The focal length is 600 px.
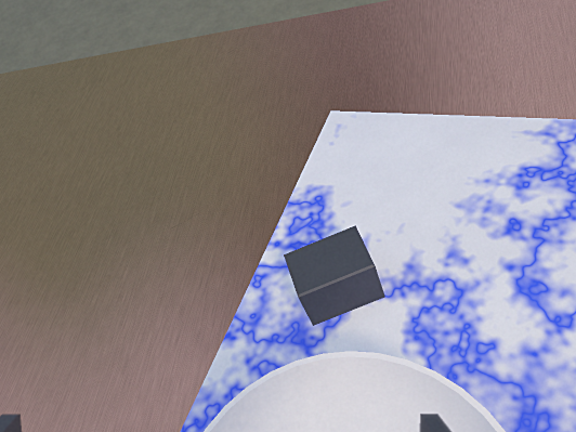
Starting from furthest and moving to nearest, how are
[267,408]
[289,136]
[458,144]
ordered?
[289,136]
[458,144]
[267,408]

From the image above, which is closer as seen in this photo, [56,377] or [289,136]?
[56,377]

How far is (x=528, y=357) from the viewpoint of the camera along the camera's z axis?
1.102ft

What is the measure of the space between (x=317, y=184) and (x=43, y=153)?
1.019 feet

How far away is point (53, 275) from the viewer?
0.488 m

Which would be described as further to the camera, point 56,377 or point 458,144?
point 458,144

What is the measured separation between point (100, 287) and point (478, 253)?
281mm

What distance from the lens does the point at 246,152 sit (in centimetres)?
51.5

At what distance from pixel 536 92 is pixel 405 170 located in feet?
0.386

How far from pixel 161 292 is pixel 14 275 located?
15.1 centimetres

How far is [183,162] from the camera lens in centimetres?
53.1

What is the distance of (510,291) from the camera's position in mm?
363

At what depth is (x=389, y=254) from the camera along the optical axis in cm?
40.5

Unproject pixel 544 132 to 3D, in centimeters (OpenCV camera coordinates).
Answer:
(18.2, -5.9, 43.2)

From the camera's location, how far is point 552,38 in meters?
0.492

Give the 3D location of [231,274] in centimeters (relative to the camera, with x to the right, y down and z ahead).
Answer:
(-4.1, 4.2, 43.5)

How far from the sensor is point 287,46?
1.961ft
